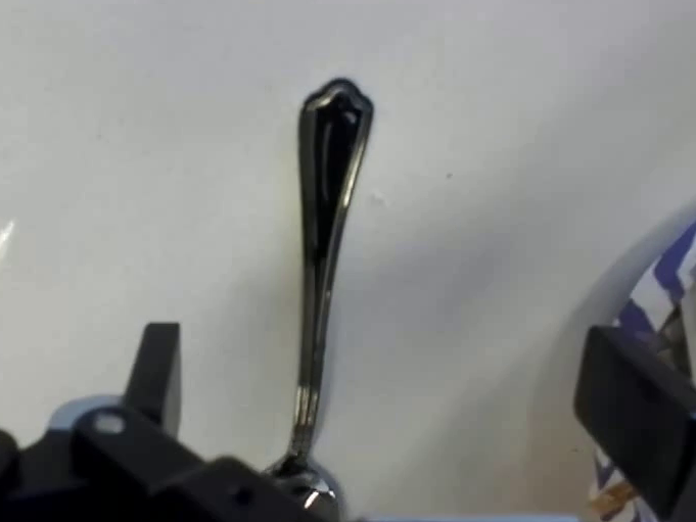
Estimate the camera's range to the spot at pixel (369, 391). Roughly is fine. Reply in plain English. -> That's 0.23 metres.
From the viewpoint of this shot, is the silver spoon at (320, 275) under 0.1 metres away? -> No
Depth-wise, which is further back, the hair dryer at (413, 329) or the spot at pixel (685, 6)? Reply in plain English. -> I can't find the hair dryer in this picture.
